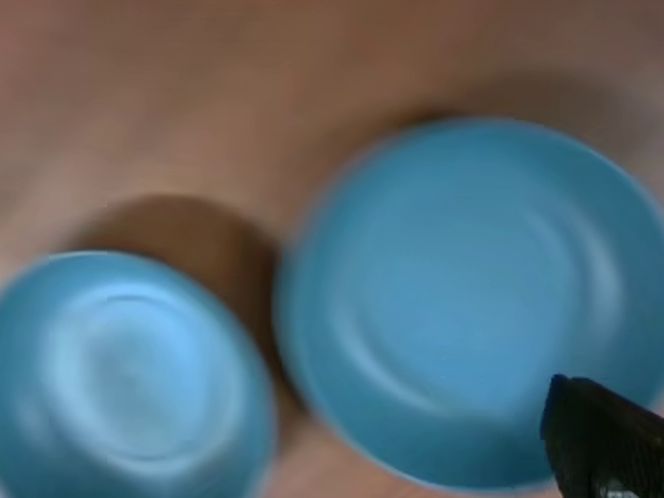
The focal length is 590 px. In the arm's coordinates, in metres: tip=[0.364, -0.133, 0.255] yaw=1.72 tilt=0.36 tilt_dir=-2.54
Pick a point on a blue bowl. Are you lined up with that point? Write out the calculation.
Blue bowl: pixel (486, 269)
Going straight down, the gripper lands at: (349, 197)
Error right in the image ≈ 0.081 m
Error up in the image ≈ -0.042 m
Image right, in the arm's axes = (cos(yaw), sin(yaw)) = (cos(1.72), sin(1.72)) = (-0.149, 0.989)
Image up, in the arm's axes = (-sin(yaw), cos(yaw)) = (-0.989, -0.149)
Move = error right × image right + error up × image up = 0.081 × (-0.149, 0.989) + (-0.042) × (-0.989, -0.149) = (0.029, 0.086) m
Goal = tip + move = (0.364, -0.133) + (0.029, 0.086) = (0.393, -0.047) m
Length of the move = √(0.029² + 0.086²) = 0.091 m
Lined up (within 0.02 m)? 0.091 ≥ 0.02, so no
